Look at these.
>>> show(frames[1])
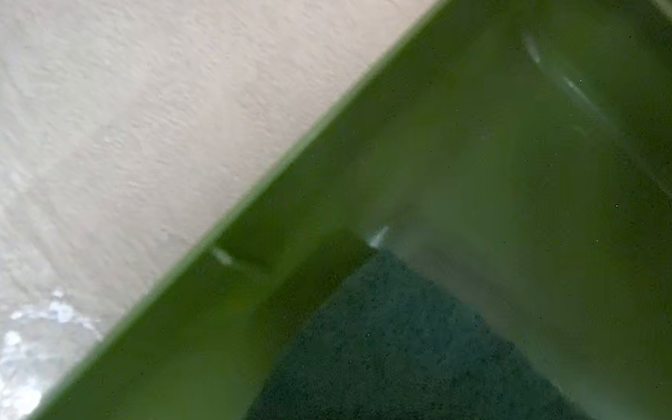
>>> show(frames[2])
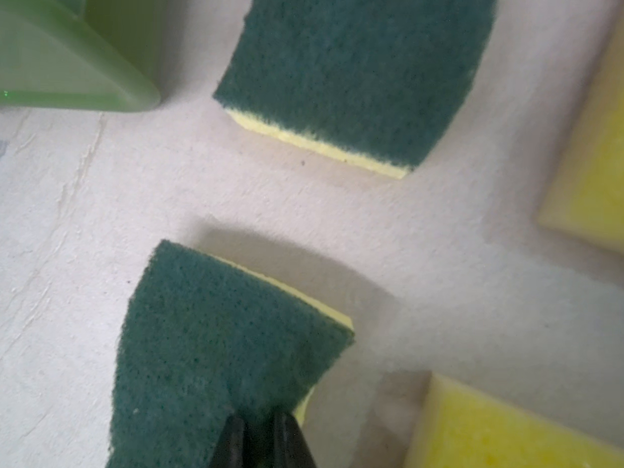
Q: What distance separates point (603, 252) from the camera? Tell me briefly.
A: Around 0.111 m.
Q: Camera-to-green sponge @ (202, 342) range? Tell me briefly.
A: Depth: 0.100 m.
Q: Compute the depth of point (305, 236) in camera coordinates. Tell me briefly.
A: Estimated at 0.121 m.
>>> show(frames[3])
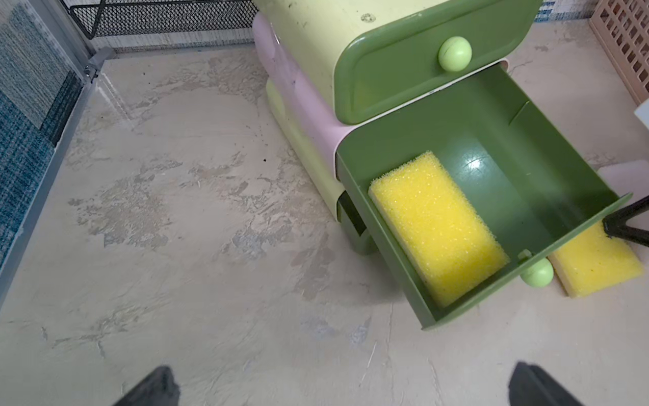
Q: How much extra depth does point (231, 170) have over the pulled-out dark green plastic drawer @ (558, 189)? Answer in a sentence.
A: That's about 0.143 m.
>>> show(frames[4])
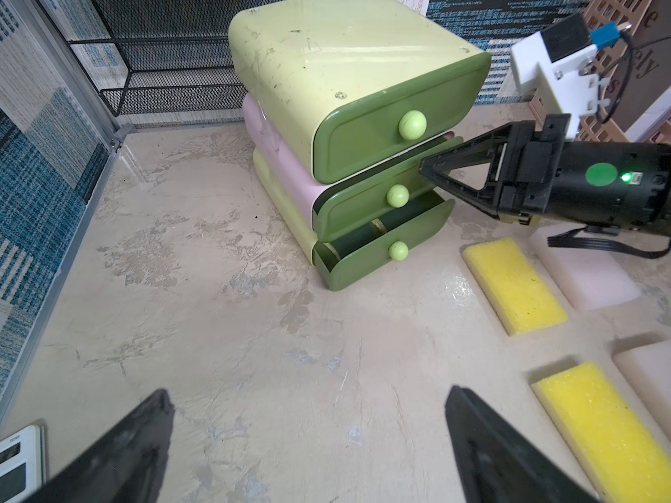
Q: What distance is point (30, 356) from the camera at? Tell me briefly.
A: About 0.317 m.
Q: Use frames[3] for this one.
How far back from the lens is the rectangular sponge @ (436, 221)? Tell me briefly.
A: About 0.282 m from the camera.
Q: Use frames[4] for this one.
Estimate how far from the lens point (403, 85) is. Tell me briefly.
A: 0.227 m or so.
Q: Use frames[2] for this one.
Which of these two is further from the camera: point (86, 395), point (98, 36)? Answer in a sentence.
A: The farther one is point (86, 395).
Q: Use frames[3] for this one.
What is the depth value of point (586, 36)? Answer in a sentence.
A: The depth is 0.548 m.
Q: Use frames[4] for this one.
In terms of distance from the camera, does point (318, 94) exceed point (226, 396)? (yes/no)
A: no
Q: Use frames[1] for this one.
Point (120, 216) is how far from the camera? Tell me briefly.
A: Approximately 0.132 m.
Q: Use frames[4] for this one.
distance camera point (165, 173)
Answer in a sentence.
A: I'd say 0.483 m.
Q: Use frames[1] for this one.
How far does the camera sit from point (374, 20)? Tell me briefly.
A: 0.137 m from the camera.
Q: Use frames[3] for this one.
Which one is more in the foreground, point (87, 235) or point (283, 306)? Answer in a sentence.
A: Point (283, 306) is closest.
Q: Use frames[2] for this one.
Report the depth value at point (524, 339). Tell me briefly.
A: 0.111 m, roughly.
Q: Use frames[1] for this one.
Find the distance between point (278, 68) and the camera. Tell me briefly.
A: Somewhere near 0.136 m.
